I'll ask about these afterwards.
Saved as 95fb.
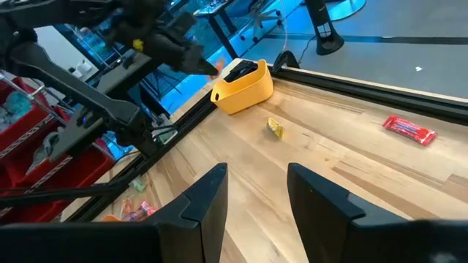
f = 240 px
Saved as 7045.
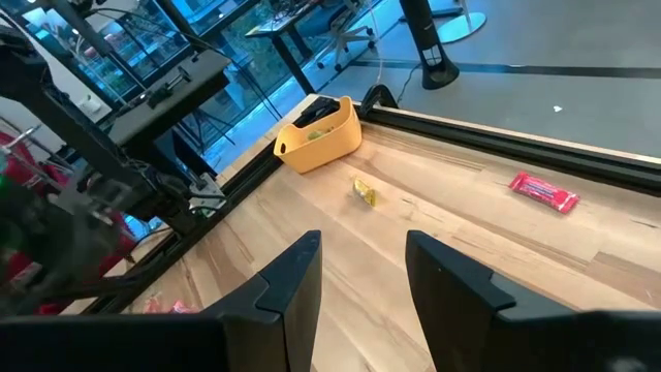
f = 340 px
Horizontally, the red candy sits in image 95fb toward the right.
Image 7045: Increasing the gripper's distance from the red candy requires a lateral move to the left.
